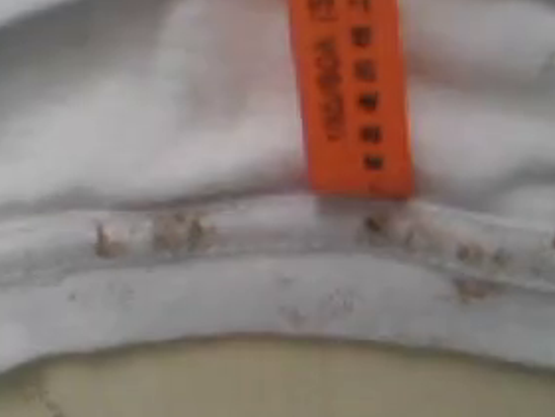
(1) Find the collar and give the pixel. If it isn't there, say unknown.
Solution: (210,250)
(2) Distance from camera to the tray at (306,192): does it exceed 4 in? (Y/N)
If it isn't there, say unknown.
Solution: unknown
